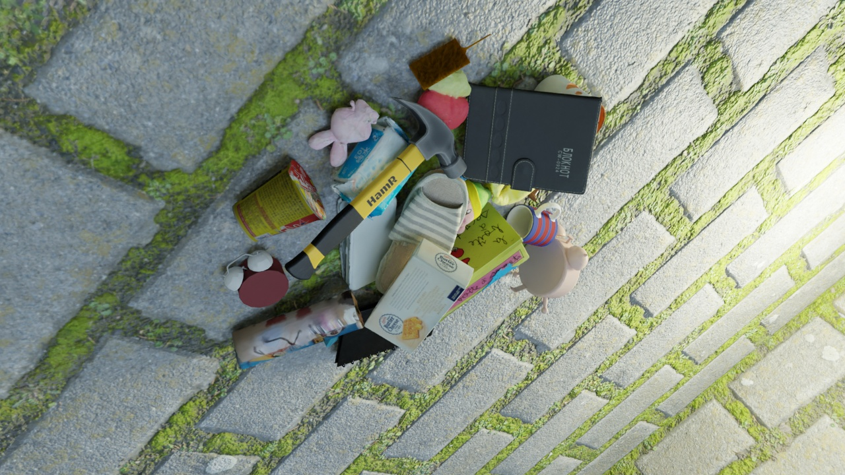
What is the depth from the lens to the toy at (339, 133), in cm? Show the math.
Edges: (377, 112), (330, 164)
Real span across the line of sight ≈ 10.4 cm
Apparent span = √((377 − 330)² + (164 − 112)²) = 70 px
Focal length ≈ 610 px
Distance = focal length × real span / apparent span = 610 × 10.4 / 70 = 90.6 cm
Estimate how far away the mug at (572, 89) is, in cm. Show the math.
Edges: (540, 81), (603, 124)
Real span across the line of sight ≈ 12.9 cm
Apparent span = √((603 − 540)² + (124 − 81)²) = 76 px
Distance = focal length × real span / apparent span = 610 × 12.9 / 76 = 103.5 cm
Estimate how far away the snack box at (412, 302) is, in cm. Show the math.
Edges: (450, 253), (389, 341)
Real span across the line of sight ≈ 18.7 cm
Apparent span = √((450 − 389)² + (341 − 253)²) = 107 px
Distance = focal length × real span / apparent span = 610 × 18.7 / 107 = 106.6 cm
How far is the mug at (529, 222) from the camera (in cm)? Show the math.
Edges: (506, 221), (557, 221)
Real span across the line of sight ≈ 10.1 cm
Apparent span = 557 − 506 = 51 px
Distance = focal length × real span / apparent span = 610 × 10.1 / 51 = 120.8 cm
